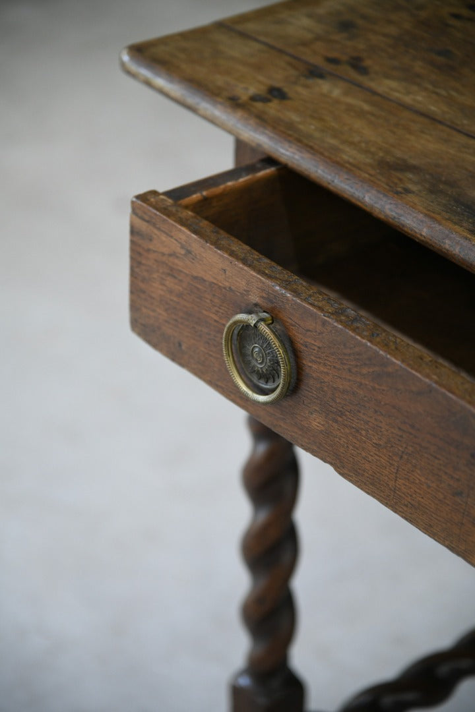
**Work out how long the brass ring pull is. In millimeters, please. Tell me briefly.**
Roughly 52 millimeters.

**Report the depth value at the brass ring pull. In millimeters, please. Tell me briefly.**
About 858 millimeters.

